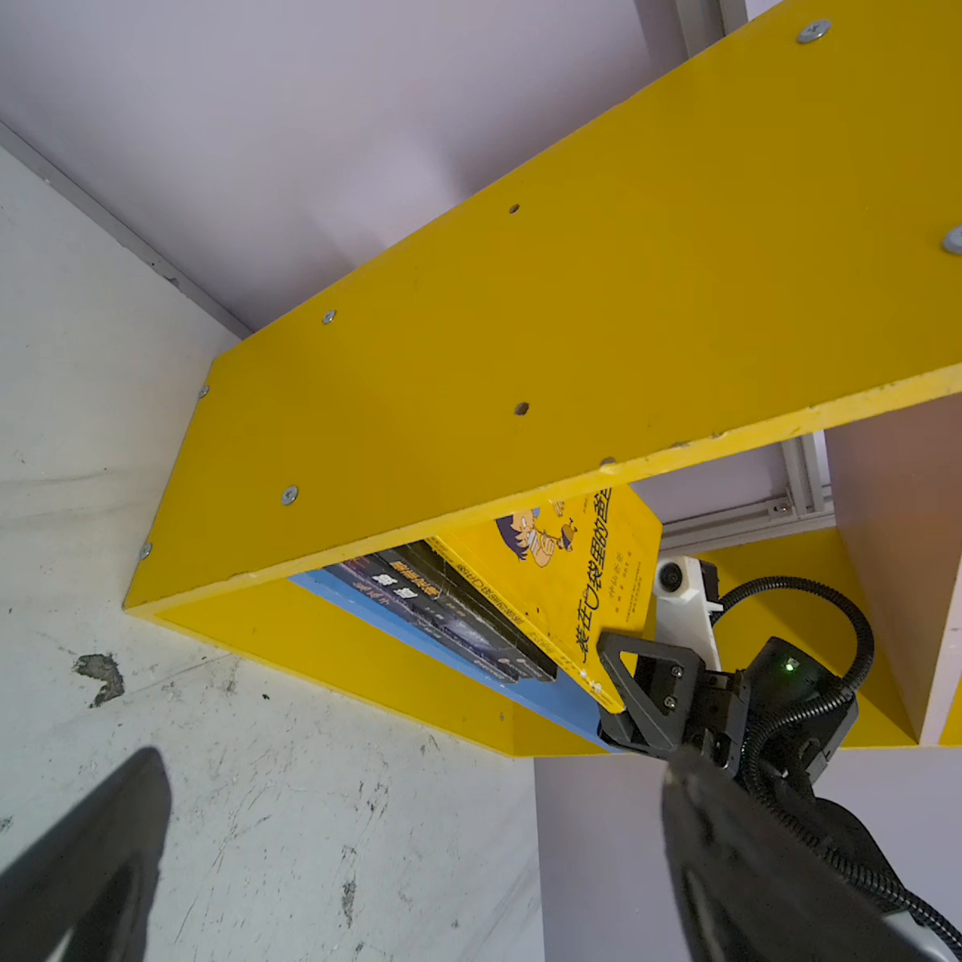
**Question:** left or right of the gripper, the yellow cartoon book at (562, 563)?
**Answer:** I'd say right.

**Question:** After a 90mm push forward along its pointing axis, is the end effector still shy of the yellow cartoon book at (562, 563)? Yes or no?
**Answer:** yes

